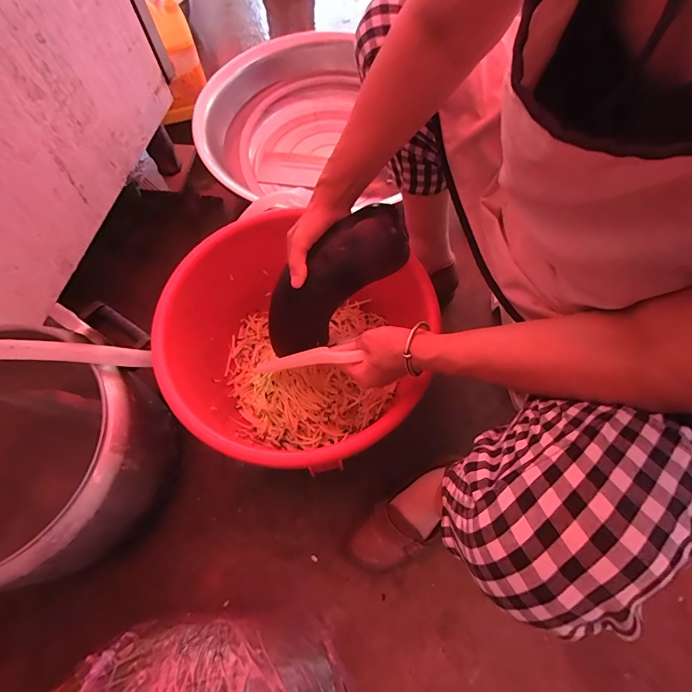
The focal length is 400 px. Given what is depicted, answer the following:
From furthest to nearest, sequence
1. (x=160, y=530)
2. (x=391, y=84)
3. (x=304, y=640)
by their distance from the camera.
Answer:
(x=160, y=530) > (x=304, y=640) > (x=391, y=84)

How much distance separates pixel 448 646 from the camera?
2.000 ft

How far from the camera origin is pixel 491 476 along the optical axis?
0.292m

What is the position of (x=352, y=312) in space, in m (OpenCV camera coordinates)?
(0.013, -0.065, 0.781)

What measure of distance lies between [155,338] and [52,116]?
38.3 centimetres

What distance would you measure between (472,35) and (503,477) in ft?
1.246

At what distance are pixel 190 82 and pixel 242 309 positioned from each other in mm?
669

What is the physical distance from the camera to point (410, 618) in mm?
626

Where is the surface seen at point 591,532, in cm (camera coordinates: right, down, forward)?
(13.7, 10.4, 22.4)

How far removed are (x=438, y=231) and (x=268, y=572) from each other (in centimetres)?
65.8

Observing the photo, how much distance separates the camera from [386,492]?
26.83 inches

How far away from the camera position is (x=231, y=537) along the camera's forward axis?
674 millimetres

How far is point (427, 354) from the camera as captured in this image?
1.405ft

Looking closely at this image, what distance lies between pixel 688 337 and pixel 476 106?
0.354 metres

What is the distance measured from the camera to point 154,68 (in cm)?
80.0

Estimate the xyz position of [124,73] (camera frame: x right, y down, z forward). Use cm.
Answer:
(-40.6, -50.1, 73.6)

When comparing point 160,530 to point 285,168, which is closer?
point 160,530

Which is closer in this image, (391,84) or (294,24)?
(391,84)

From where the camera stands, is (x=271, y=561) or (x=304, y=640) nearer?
(x=304, y=640)

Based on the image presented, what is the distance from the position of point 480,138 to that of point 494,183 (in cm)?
5.4

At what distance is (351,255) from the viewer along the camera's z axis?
517 mm

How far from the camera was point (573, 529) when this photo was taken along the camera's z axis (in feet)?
0.744

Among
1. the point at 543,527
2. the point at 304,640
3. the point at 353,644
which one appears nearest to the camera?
the point at 543,527
